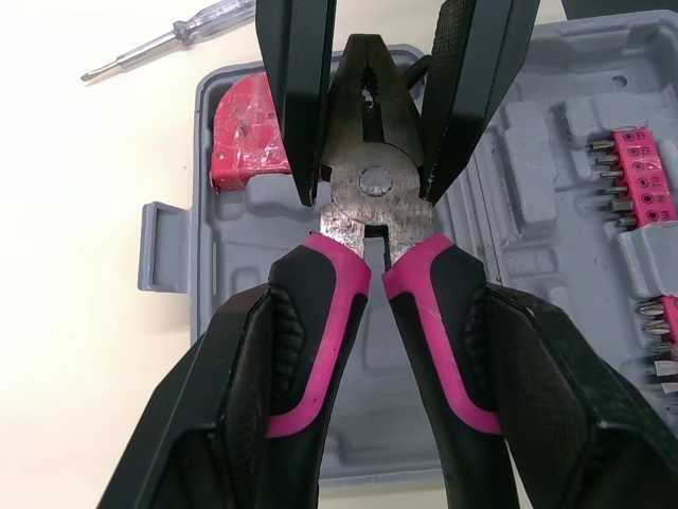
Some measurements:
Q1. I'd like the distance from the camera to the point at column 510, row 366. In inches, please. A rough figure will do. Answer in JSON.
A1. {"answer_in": 3}

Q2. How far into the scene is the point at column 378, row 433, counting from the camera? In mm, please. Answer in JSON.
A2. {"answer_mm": 171}

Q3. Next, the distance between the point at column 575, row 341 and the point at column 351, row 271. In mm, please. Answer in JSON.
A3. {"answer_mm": 43}

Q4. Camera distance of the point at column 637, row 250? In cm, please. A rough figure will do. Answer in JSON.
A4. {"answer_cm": 18}

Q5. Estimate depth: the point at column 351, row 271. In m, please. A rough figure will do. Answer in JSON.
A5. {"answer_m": 0.09}

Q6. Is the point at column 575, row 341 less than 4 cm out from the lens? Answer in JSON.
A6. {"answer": false}

